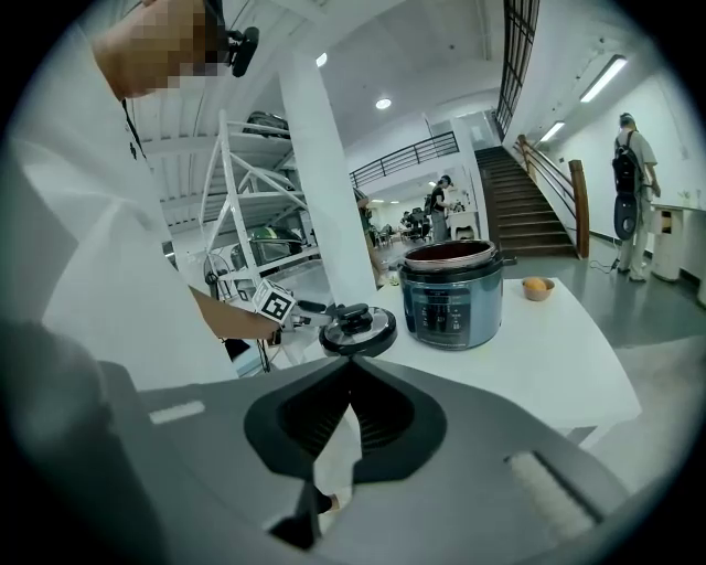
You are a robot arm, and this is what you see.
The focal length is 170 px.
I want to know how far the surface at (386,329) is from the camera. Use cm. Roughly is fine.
42 cm

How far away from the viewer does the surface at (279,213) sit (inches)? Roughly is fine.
59 in

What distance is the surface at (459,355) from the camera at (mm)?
322 mm

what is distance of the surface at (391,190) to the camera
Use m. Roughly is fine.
6.36 m

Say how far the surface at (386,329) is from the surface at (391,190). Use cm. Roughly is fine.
714 cm

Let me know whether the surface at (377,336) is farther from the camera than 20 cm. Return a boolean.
true

